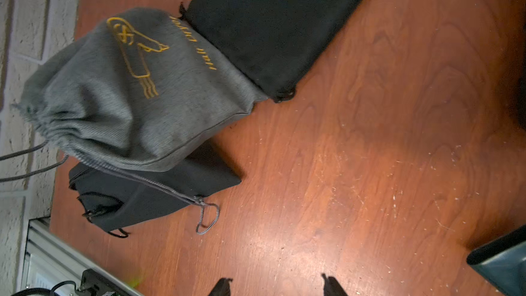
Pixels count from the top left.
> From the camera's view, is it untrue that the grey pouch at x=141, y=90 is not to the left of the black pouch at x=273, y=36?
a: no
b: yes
b
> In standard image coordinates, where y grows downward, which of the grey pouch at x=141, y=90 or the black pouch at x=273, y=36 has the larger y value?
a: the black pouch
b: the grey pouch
b
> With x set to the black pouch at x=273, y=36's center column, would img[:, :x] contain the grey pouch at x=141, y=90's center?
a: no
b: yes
b
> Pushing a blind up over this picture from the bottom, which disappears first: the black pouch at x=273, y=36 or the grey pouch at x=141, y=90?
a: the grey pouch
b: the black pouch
a
